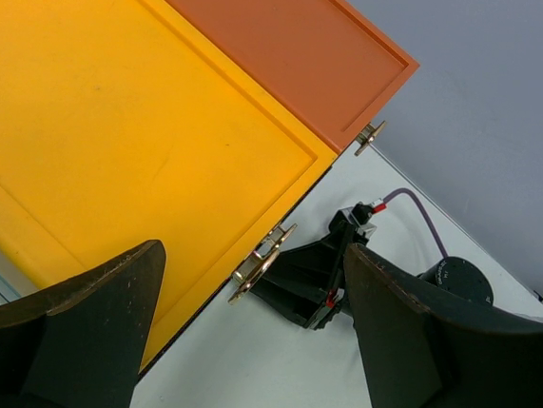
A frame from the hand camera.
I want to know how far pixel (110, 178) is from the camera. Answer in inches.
6.6 inches or so.
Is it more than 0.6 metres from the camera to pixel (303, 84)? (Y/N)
N
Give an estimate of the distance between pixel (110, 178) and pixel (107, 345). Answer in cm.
The distance is about 9.0 centimetres.
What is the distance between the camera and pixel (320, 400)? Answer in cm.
Somewhere near 38.9 centimetres.
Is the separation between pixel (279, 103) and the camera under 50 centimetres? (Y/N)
Y
